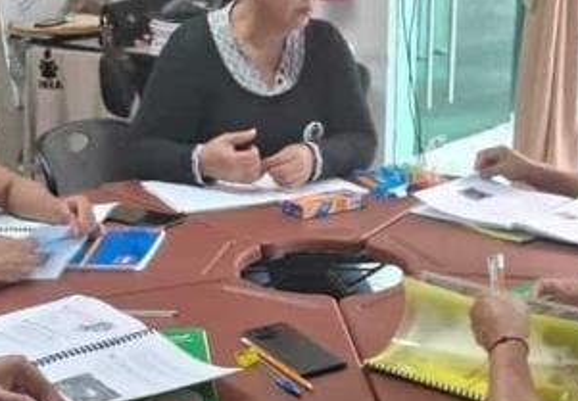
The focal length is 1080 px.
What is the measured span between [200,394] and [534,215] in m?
0.88

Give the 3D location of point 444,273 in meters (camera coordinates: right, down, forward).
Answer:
(0.25, 0.12, 1.75)

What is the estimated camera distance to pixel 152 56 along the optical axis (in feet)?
12.4

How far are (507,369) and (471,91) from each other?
9.21ft

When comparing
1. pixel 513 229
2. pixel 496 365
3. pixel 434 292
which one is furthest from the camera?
pixel 513 229

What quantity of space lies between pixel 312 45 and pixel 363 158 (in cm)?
31

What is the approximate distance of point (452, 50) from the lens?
3876 millimetres

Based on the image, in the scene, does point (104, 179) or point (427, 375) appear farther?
point (104, 179)

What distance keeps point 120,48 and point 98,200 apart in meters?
1.77

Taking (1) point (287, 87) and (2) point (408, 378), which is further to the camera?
(1) point (287, 87)

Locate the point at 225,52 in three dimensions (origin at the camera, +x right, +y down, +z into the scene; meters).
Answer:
(-0.14, -0.33, 2.42)

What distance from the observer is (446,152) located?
3992mm

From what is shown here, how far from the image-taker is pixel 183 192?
86.6 inches

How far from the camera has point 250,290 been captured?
169cm

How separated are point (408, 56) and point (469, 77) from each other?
297 millimetres

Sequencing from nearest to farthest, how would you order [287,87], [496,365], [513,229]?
[496,365] < [513,229] < [287,87]

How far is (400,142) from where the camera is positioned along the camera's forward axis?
154 inches

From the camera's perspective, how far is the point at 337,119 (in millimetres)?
2500

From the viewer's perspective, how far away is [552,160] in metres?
3.32

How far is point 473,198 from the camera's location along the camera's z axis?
2096 millimetres

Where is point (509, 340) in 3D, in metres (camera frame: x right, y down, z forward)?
(0.27, 0.17, 1.30)

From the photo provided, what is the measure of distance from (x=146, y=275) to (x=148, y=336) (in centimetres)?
31

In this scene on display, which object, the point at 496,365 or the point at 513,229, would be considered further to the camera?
the point at 513,229
